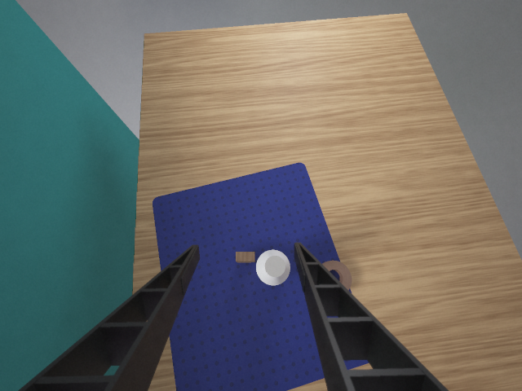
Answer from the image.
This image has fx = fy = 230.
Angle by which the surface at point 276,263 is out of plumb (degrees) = 90 deg
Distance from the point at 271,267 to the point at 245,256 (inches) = 4.6 inches
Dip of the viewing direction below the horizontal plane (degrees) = 71 deg
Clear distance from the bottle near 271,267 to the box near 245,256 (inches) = 0.2 inches
